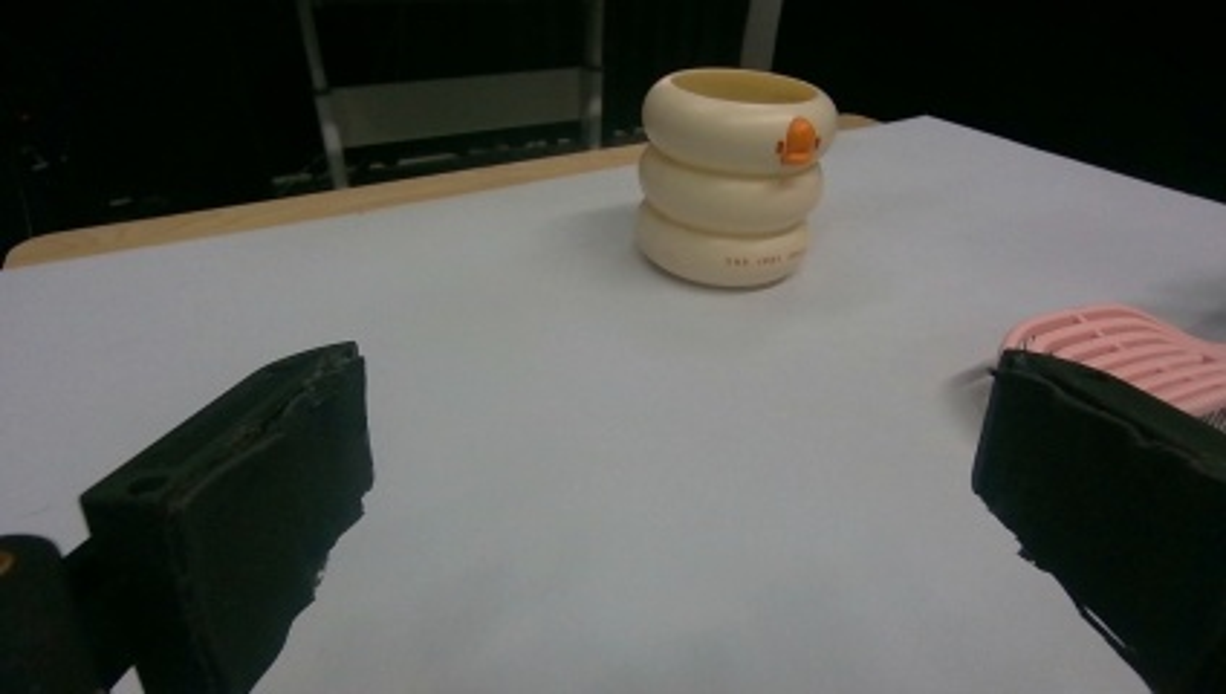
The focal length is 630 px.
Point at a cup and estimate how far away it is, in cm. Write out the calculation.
Position in the image: (738, 174)
Edge pixels: (639, 173), (818, 183)
Span in the image = sqrt((818 - 639)^2 + (183 - 173)^2) = 179 px
True span: about 9.5 cm
Depth = focal length * true span / span in the image = 630 * 9.5 / 179 = 33.4 cm
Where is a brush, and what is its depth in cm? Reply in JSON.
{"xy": [1114, 348], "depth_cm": 26.4}
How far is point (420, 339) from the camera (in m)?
0.299
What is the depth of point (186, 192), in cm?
153.0
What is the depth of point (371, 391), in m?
0.267
